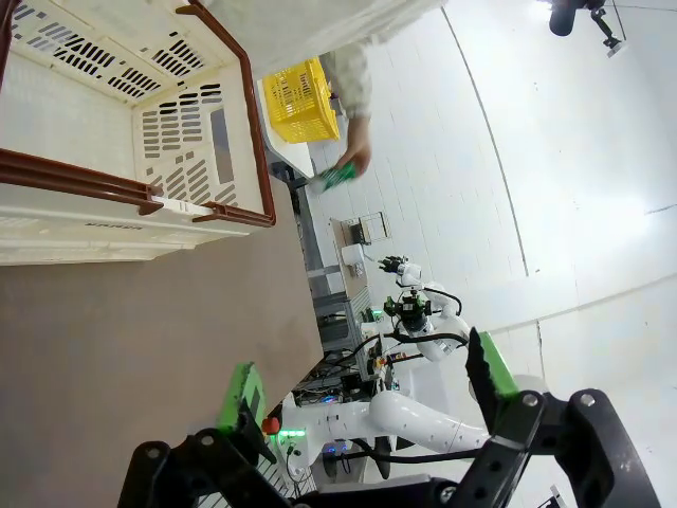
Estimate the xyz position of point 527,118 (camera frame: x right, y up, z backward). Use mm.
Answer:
(2000, 1519, -3574)

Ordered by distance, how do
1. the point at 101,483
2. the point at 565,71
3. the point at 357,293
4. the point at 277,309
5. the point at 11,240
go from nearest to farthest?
the point at 11,240 → the point at 101,483 → the point at 277,309 → the point at 357,293 → the point at 565,71

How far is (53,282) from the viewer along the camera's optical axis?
32.7cm

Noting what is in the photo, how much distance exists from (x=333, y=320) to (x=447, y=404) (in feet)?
4.528

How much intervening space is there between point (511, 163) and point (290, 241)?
3313 millimetres

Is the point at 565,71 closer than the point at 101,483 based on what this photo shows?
No

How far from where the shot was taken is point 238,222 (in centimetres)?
38.2

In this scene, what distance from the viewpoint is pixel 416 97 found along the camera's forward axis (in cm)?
390.7

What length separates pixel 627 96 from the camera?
3.169m

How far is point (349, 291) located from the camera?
2.631 meters

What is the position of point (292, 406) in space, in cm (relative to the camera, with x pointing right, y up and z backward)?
(-14.7, -45.4, -112.6)

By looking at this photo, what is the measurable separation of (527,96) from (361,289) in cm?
277.6

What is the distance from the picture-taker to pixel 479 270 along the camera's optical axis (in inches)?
152.14

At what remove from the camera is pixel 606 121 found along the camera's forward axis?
3284mm

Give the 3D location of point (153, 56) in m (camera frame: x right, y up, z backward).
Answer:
(-0.235, 0.257, -0.398)

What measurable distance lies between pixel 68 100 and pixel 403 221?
150.71 inches

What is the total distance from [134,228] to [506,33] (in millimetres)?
4607

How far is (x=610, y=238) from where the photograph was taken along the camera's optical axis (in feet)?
11.066

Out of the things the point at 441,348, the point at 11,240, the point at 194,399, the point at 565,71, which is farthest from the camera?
the point at 565,71

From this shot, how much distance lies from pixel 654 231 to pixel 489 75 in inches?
98.96

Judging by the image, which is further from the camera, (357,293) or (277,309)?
(357,293)

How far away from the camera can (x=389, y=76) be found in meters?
3.963

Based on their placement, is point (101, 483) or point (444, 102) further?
point (444, 102)
